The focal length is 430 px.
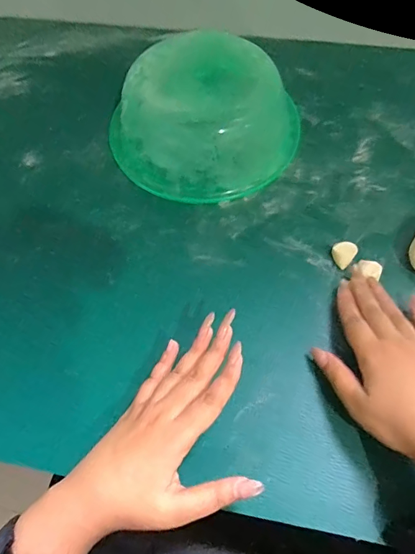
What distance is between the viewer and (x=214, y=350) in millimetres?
343

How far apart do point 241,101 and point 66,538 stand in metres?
0.423

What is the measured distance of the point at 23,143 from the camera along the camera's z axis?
53.0 centimetres

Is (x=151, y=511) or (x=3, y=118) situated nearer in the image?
(x=151, y=511)

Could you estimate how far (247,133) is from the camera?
470 millimetres

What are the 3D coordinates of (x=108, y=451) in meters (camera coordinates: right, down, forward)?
(-0.074, 0.130, 0.318)

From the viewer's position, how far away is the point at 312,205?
0.477m

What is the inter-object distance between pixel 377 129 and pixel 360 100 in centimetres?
5.5

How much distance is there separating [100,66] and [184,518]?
0.550 meters

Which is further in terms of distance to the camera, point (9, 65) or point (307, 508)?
point (9, 65)

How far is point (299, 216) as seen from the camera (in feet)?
1.543

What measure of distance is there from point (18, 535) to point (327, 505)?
0.768ft

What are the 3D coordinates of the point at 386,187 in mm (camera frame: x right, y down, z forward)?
(202, -101, 479)

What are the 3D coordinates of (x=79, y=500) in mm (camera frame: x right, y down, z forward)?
(-89, 155, 297)

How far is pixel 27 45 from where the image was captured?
0.618 m

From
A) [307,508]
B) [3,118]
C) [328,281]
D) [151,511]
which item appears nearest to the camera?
[151,511]

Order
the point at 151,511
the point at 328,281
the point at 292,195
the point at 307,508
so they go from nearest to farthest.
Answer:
the point at 151,511
the point at 307,508
the point at 328,281
the point at 292,195

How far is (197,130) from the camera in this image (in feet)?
1.467

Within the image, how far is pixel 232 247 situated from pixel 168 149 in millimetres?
125

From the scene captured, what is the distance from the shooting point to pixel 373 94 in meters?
0.549

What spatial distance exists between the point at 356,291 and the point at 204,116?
23.7 centimetres

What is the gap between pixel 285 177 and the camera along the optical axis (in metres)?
0.495

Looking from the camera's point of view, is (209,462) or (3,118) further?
(3,118)
